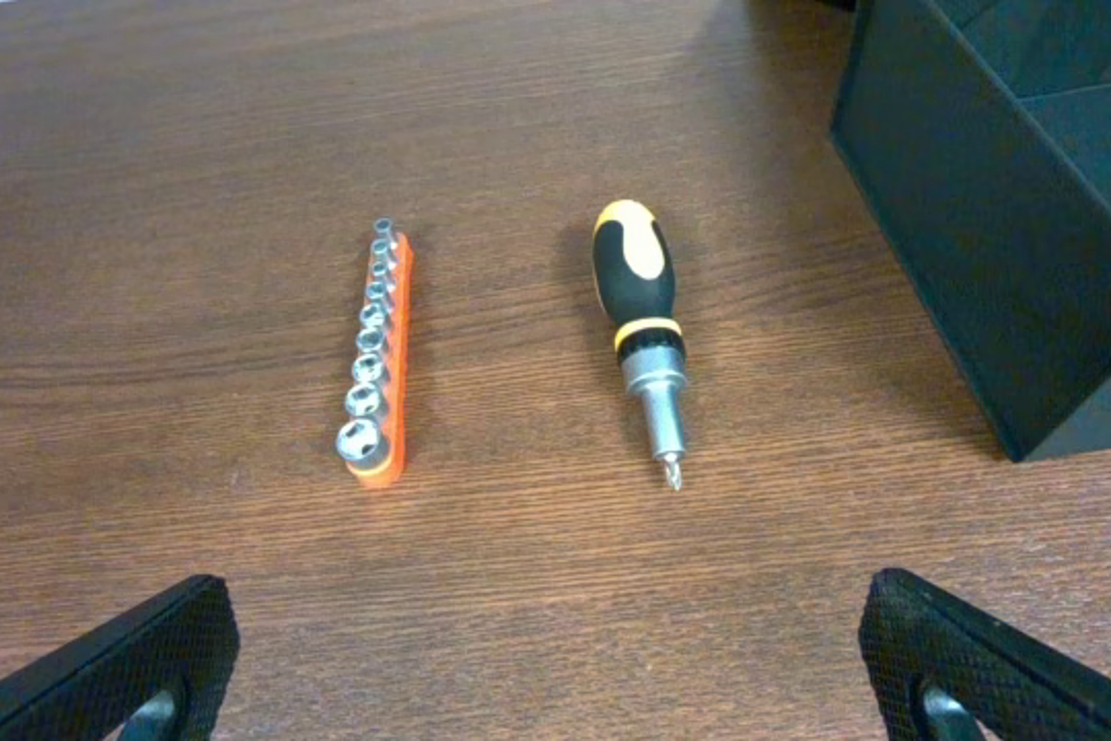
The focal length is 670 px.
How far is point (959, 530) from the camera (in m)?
0.207
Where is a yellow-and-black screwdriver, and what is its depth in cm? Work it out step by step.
Pixel: (630, 256)
Opposite edges: (617, 349), (680, 339)
Apparent span = sqrt((680 - 617)**2 + (349 - 339)**2) = 64 px
Physical span ~ 2.2 cm
Depth = focal length * physical span / apparent span = 670 * 2.2 / 64 = 23.0 cm
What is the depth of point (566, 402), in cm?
25.1
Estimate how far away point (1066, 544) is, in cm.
20.0
